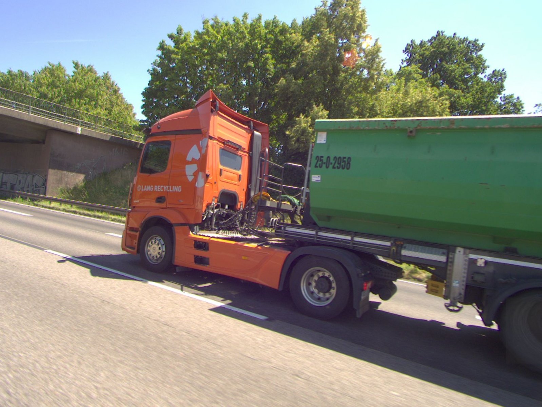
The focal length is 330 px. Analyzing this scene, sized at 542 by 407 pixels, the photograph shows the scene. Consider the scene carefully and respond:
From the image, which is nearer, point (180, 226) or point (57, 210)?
point (180, 226)

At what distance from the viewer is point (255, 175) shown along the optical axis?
24.0 feet

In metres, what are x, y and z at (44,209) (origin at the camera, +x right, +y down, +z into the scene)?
(-15.23, 0.40, 22.09)

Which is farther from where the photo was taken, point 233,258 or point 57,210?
point 57,210

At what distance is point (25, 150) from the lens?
28545mm

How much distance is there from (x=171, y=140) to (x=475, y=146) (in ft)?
19.3

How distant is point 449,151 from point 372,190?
1144 mm

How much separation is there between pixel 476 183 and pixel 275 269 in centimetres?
321

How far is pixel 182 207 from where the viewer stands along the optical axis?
6995 mm

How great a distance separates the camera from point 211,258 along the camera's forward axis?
636 cm

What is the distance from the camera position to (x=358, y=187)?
529 centimetres

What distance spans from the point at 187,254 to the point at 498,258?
17.2ft

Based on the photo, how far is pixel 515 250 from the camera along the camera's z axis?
4806mm

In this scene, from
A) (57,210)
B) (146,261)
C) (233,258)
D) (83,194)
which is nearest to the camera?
(233,258)

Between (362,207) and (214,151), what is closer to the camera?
(362,207)

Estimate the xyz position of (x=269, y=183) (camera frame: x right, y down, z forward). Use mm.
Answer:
(-42, -458, 7892)

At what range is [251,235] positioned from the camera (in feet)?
22.7

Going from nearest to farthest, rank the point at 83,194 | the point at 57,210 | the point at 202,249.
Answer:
the point at 202,249
the point at 57,210
the point at 83,194

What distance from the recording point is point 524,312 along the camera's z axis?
4.89 m

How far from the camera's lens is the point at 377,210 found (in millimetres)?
5256

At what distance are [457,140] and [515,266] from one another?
184 cm

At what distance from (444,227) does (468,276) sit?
754 mm

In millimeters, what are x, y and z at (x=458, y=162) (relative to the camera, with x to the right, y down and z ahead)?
(2542, -528, 4627)
